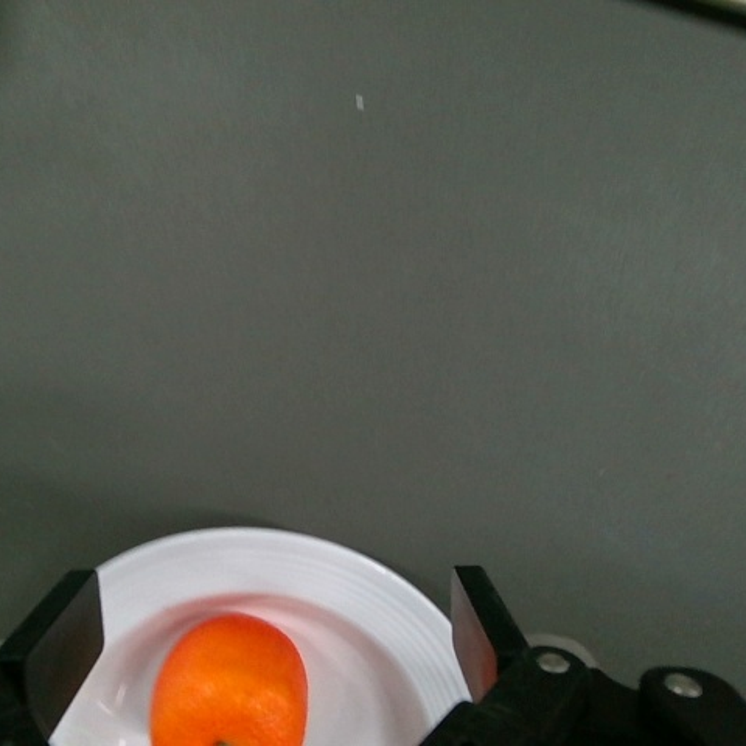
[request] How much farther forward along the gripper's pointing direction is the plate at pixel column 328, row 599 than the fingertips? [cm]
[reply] 9.4
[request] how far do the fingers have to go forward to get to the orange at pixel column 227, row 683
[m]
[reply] 0.067
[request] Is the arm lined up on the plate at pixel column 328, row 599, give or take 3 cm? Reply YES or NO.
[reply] NO
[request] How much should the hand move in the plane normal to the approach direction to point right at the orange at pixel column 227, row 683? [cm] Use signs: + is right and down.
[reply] [-2.5, 6.4]
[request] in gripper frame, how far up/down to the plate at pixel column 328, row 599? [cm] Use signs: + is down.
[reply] 4.1
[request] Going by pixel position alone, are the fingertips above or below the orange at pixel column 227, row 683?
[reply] above
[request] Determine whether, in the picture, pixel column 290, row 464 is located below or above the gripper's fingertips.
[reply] above
